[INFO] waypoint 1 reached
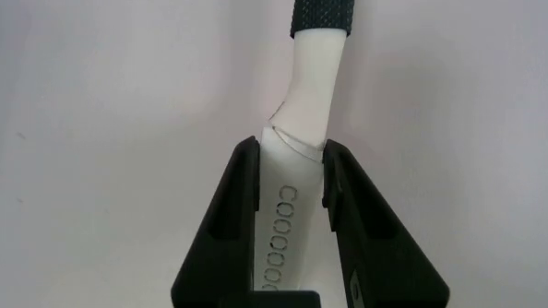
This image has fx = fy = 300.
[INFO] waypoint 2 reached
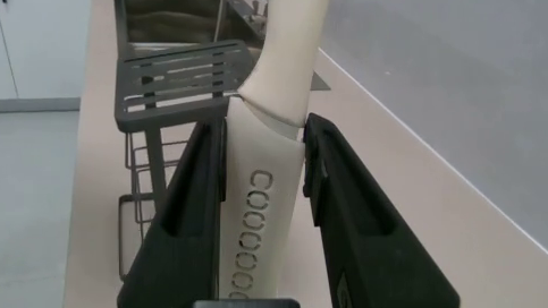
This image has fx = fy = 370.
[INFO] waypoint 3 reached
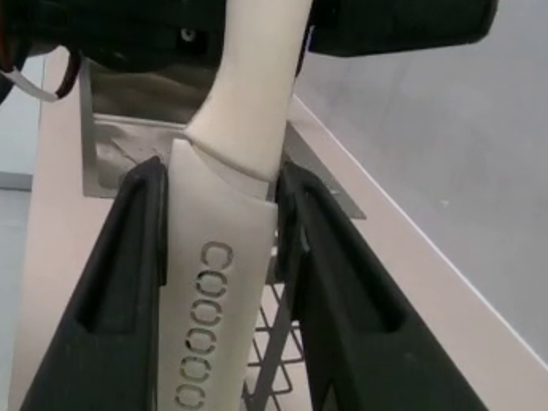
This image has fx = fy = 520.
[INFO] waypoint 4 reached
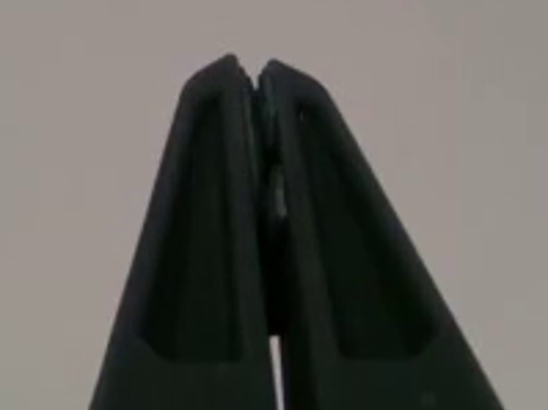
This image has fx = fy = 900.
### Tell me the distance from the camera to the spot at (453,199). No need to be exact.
Roughly 19 inches.

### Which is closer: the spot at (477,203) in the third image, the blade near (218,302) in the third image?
The blade near (218,302) in the third image.

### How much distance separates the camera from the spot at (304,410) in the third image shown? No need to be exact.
Roughly 18 inches.

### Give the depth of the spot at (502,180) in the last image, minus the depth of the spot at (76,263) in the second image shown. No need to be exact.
5 inches.

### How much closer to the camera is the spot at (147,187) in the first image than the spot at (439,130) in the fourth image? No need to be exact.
14 inches.

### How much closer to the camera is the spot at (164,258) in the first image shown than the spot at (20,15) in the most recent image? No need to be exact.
15 inches.

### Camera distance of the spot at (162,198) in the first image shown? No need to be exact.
Roughly 6 inches.

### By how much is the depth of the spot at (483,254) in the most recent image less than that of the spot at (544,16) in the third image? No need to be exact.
7 inches.

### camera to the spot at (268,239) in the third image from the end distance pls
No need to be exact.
Roughly 5 inches.

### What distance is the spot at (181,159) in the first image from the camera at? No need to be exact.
Roughly 6 inches.

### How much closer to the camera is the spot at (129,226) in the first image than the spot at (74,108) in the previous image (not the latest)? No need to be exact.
27 inches.

